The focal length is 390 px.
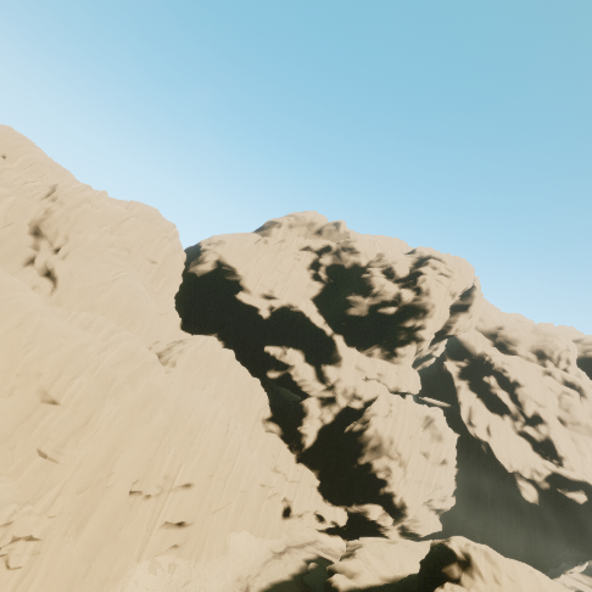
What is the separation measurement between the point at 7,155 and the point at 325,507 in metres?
52.6

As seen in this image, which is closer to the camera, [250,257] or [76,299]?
[76,299]

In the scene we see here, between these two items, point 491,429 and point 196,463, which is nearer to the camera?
point 196,463

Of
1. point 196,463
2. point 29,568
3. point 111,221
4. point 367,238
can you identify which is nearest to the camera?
point 29,568

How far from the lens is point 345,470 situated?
44.0 meters

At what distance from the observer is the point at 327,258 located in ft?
195

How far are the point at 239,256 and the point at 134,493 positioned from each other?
117 ft

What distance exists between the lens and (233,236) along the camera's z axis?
63171 millimetres

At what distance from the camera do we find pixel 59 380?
70.6 feet

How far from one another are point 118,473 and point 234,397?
18.9 m

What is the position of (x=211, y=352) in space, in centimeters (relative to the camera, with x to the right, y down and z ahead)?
(-912, 612, 4090)

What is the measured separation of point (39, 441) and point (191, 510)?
12.7 metres

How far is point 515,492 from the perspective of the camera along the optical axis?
49.5 metres

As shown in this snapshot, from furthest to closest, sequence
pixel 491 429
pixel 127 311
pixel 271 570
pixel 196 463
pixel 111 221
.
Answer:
pixel 491 429, pixel 111 221, pixel 127 311, pixel 271 570, pixel 196 463

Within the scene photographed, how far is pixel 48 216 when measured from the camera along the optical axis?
1397 inches

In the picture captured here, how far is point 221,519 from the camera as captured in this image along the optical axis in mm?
30762

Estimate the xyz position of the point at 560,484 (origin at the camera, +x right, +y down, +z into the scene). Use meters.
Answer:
(32.18, 23.10, 49.09)

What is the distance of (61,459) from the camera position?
18.7 metres

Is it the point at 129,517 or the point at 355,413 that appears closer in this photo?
the point at 129,517

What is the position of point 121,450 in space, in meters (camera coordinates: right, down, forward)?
(-10.35, 9.13, 22.06)

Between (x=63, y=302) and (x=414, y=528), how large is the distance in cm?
4538

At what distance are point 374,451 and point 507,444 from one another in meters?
21.8

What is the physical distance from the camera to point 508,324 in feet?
246
